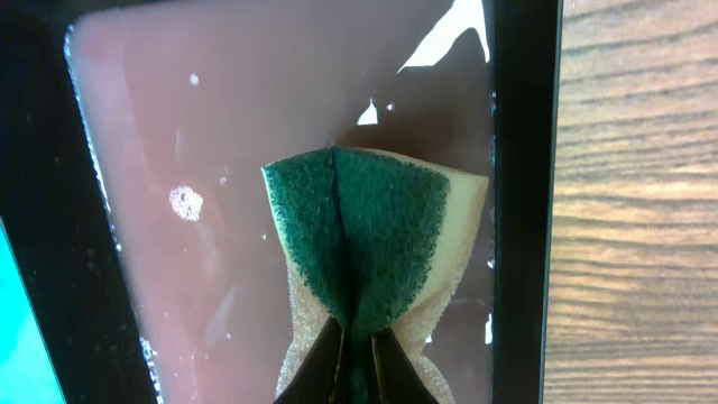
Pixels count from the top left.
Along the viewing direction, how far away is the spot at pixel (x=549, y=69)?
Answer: Approximately 9.9 centimeters.
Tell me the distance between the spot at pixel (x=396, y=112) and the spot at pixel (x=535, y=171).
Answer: Approximately 5.4 centimeters.
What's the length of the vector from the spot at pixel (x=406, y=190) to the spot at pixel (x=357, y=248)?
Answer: Approximately 2.1 centimeters.
